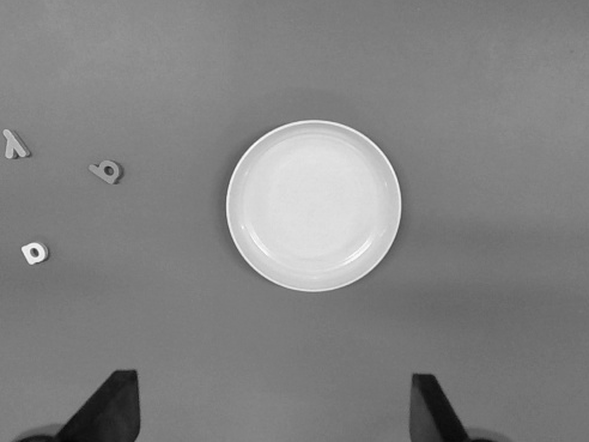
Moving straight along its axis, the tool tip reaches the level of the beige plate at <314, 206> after 39 cm.
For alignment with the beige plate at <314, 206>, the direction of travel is right.
